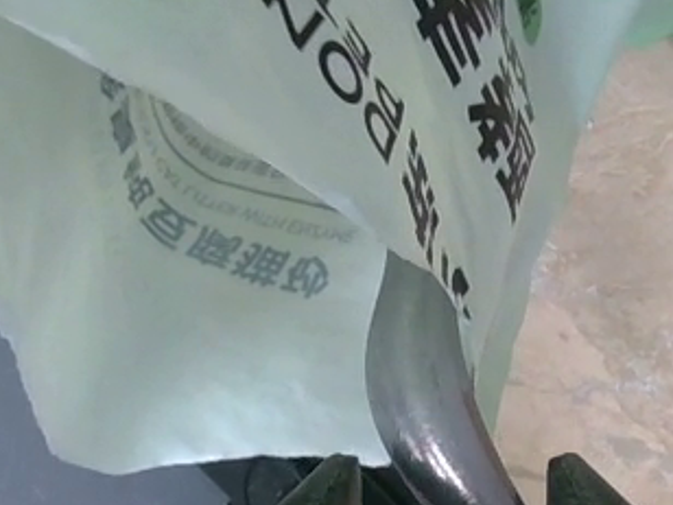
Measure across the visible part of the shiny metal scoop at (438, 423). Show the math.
True size ≈ 1.6 cm
Edges: (385, 445), (476, 408)
Size in pixels = √((476 - 385)² + (445 - 408)²) = 98 px
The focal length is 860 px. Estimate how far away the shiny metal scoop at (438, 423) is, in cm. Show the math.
Depth = focal length × true size / size in pixels = 860 × 1.6 / 98 = 14.0 cm
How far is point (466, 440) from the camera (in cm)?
13.6
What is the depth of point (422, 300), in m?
0.136
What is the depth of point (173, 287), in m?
0.162
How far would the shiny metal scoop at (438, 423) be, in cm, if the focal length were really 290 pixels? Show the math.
Depth = focal length × true size / size in pixels = 290 × 1.6 / 98 = 4.7 cm
